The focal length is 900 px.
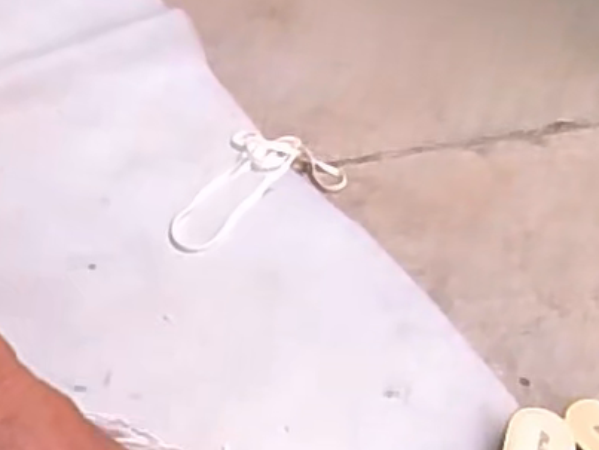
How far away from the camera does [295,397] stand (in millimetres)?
900

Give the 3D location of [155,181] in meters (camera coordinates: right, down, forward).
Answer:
(-0.177, -0.053, 1.090)

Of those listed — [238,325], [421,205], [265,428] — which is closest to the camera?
[265,428]

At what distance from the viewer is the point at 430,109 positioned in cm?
125.8

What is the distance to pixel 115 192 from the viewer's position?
107.4cm

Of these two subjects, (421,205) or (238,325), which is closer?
(238,325)

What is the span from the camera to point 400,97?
4.148 ft

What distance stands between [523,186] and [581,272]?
142 mm

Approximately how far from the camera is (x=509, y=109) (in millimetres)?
1273

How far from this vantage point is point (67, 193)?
1057 millimetres

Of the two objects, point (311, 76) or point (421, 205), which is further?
point (311, 76)

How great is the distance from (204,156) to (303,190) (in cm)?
13.3

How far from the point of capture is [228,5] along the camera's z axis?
4.859 feet

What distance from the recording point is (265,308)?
972 mm

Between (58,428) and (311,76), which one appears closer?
(58,428)

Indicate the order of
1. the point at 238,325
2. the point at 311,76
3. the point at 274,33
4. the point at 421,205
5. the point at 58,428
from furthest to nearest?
the point at 274,33 > the point at 311,76 > the point at 421,205 > the point at 238,325 > the point at 58,428

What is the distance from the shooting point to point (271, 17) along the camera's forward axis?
1.429m

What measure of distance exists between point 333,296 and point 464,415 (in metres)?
0.187

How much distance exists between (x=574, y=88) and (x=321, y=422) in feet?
2.325

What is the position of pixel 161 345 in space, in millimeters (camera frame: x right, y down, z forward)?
(-144, 124, 933)

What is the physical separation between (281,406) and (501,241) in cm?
35.6

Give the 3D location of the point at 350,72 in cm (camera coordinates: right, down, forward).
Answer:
(7.3, -22.5, 131.7)

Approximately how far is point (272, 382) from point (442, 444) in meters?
0.174
